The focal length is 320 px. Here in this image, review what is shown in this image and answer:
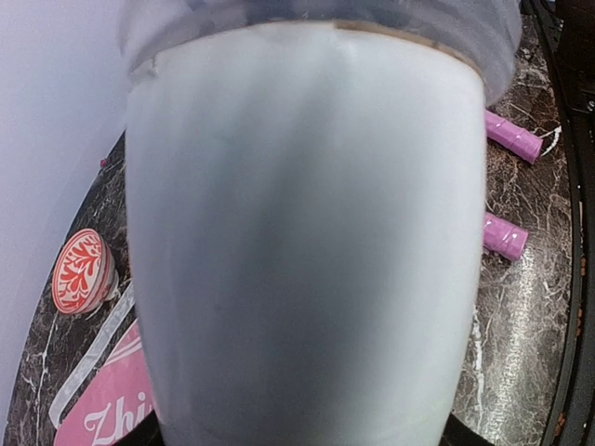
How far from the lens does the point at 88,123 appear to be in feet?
1.681

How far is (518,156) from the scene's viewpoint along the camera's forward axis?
0.266 meters

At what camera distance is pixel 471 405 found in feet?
0.638

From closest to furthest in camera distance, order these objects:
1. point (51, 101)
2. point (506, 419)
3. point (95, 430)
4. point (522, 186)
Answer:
point (506, 419)
point (522, 186)
point (95, 430)
point (51, 101)

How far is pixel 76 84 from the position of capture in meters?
0.468

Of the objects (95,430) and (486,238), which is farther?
(95,430)

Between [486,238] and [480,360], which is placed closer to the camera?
[480,360]

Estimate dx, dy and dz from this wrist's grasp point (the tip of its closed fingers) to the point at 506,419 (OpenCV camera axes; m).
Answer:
(0.168, 0.100, 0.085)

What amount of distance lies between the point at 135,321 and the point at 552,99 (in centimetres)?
56.1

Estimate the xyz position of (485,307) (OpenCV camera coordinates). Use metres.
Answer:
(0.163, 0.069, 0.225)

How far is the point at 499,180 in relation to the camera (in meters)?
0.264

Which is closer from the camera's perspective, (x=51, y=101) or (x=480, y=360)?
(x=480, y=360)

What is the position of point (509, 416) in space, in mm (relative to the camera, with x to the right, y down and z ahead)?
(174, 152, 177)

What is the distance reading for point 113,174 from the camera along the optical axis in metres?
0.495

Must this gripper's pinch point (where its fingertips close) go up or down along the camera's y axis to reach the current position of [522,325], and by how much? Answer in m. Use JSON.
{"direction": "down", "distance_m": 0.029}

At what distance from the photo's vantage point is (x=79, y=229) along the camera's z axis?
1.533 ft

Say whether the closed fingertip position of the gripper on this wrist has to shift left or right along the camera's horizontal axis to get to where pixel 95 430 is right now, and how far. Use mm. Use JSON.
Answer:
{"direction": "left", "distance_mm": 235}

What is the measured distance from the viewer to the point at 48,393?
0.342 meters

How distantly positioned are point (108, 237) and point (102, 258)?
116 millimetres

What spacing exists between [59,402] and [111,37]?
2.133 ft

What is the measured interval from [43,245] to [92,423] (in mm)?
349

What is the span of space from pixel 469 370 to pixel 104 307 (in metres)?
0.424

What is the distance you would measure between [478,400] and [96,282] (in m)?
0.395

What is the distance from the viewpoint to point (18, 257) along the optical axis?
0.422 m

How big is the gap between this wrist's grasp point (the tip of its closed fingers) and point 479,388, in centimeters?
19.7

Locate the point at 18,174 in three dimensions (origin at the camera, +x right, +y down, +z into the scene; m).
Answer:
(-0.465, -0.086, 0.405)

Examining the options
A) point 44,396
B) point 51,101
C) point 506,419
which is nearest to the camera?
point 506,419
